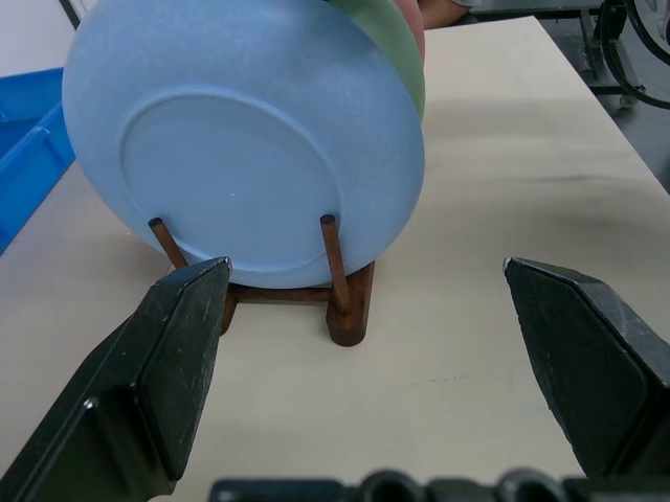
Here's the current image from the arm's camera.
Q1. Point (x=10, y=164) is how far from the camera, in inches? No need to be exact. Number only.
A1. 16

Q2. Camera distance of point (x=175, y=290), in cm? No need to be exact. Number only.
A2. 8

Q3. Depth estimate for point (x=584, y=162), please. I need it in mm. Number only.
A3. 356

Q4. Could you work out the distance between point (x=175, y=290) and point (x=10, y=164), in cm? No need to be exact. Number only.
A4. 45

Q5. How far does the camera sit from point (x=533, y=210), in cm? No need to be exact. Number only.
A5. 32

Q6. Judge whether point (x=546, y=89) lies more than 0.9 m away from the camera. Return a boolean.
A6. False

